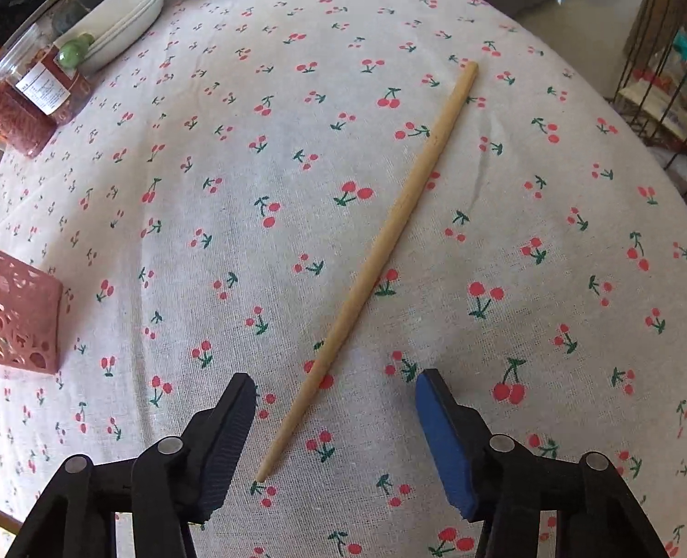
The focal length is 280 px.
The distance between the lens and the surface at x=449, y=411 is 3.6 inches.
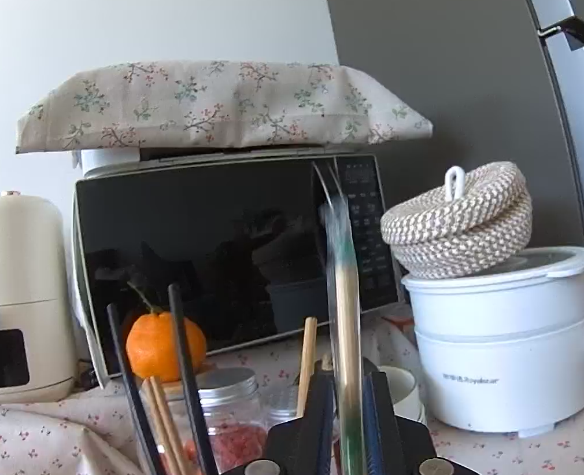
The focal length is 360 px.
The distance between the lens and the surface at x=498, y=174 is 15.8 inches.
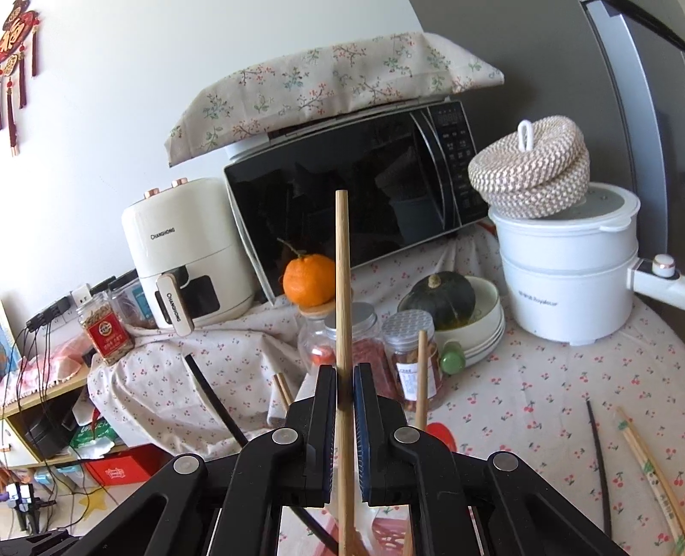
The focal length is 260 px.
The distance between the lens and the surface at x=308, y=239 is 20.9 inches.
